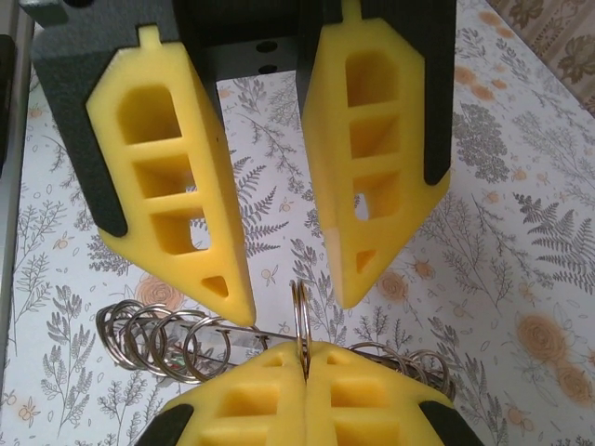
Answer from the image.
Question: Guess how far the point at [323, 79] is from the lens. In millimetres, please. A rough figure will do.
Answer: 72

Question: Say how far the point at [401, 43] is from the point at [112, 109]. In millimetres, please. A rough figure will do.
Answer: 55

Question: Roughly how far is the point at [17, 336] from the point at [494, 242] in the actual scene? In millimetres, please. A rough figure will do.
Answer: 435

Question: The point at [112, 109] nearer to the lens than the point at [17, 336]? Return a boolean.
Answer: True

